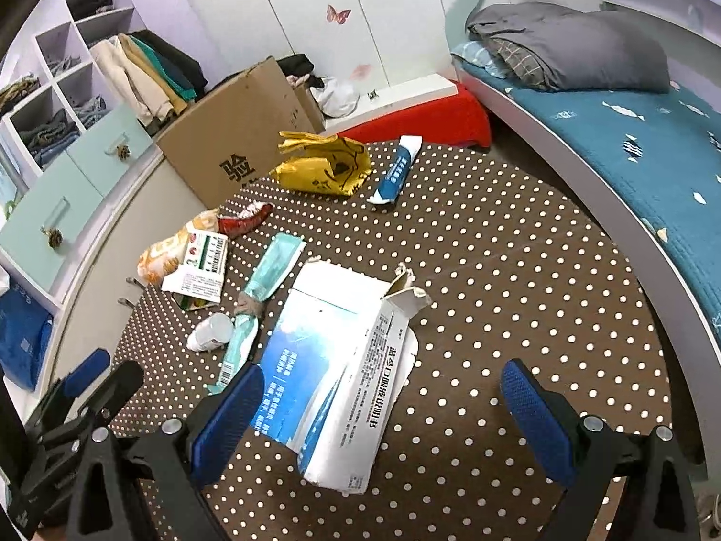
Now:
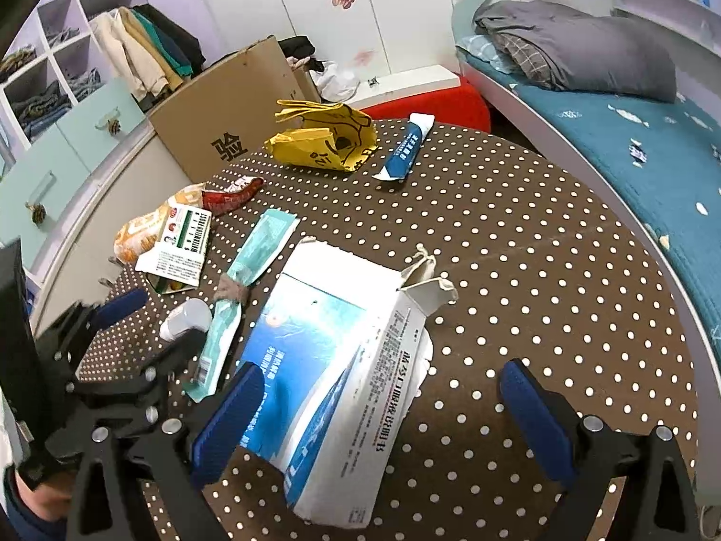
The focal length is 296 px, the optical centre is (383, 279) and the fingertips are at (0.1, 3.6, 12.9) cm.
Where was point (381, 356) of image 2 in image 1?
[370, 350]
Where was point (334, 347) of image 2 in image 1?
[337, 347]
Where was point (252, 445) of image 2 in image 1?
[271, 432]
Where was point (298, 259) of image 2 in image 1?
[304, 275]
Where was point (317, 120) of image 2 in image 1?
[317, 148]
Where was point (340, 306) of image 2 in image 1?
[341, 313]
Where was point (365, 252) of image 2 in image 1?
[362, 268]
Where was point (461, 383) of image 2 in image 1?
[442, 373]
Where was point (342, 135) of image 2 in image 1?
[340, 160]
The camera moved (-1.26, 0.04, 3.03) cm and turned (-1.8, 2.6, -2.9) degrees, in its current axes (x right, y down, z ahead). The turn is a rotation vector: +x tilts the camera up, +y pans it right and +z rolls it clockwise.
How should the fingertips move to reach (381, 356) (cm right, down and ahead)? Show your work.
Same point in image 1: (370, 350)
Lens distortion: small
Corrected for the turn = (370, 350) rotated by (1.8, -2.6, 2.9) degrees = (353, 339)
Shift in x = 353 − 381 = -28 px
Pixels from centre = 353 − 383 = -30 px
Depth = (focal length × move right − pixels from centre × move ahead) ÷ shift = (296 × (-1.26) − (-30) × 3.03) ÷ (-28) = (-372.96 − (-90.9)) ÷ (-28) = -282.06 ÷ (-28) = 10.1 cm
Right of the camera = (x − centre x) × depth ÷ focal length = (381 − 383) × 10.1 ÷ 296 = -0.1 cm
Down from the camera = (y − centre y) × depth ÷ focal length = (356 − 279) × 10.1 ÷ 296 = 2.6 cm
Offset = (right, down, depth) − fingertips = (-0.1, 2.6, 10.1) − (0.1, 3.6, 12.9) = (-0.2, -1.0, -2.8) cm
Between the fingers? maybe
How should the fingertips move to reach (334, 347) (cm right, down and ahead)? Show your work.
Same point in image 1: (337, 347)
Lens distortion: small
Corrected for the turn = (337, 347) rotated by (1.8, -2.6, 2.9) degrees = (320, 335)
Shift in x = 320 − 334 = -14 px
Pixels from centre = 320 − 383 = -63 px
Depth = (focal length × move right − pixels from centre × move ahead) ÷ shift = (296 × (-1.26) − (-63) × 3.03) ÷ (-14) = (-372.96 − (-190.89)) ÷ (-14) = -182.07 ÷ (-14) = 13.0 cm
Right of the camera = (x − centre x) × depth ÷ focal length = (334 − 383) × 13.0 ÷ 296 = -2.2 cm
Down from the camera = (y − centre y) × depth ÷ focal length = (347 − 279) × 13.0 ÷ 296 = 3.0 cm
Offset = (right, down, depth) − fingertips = (-2.2, 3.0, 13.0) − (0.1, 3.6, 12.9) = (-2.3, -0.6, 0.1) cm
Between the fingers? maybe
